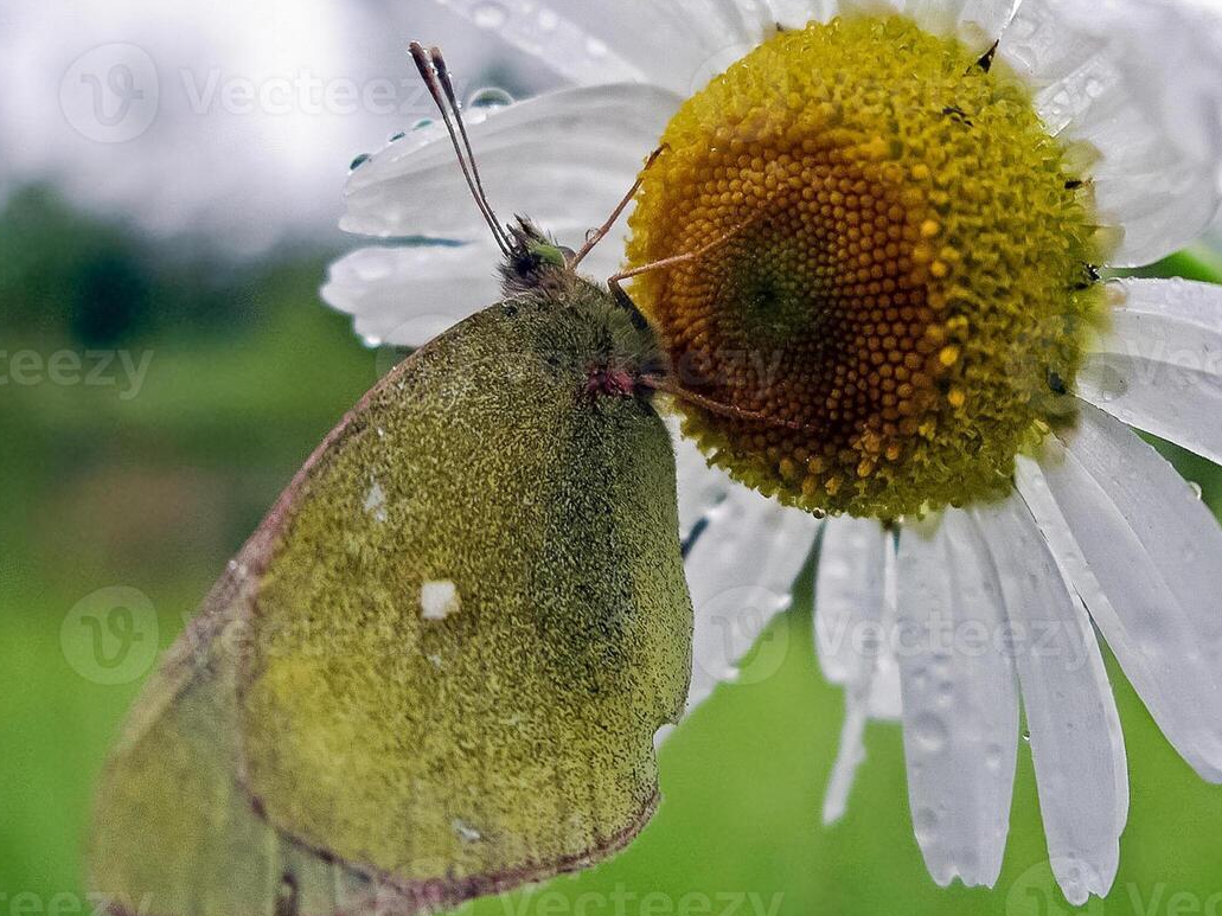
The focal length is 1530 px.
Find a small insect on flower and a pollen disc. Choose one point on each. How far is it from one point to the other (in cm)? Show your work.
Small insect on flower: at (424, 639), depth ≈ 5.0 cm
Pollen disc: at (867, 267), depth ≈ 4.7 cm
Gap in the image plane ≈ 1.9 cm
Depth gap = 5.0 − 4.7 = 0.3 cm
Distance = √(gap in the image plane² + depth gap²) = √(1.9² + 0.3²) = 1.9 cm
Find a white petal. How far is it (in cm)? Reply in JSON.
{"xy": [1060, 705], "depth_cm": 5.2}
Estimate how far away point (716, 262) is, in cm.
5.0
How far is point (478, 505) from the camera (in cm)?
5.2
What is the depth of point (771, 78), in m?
0.050
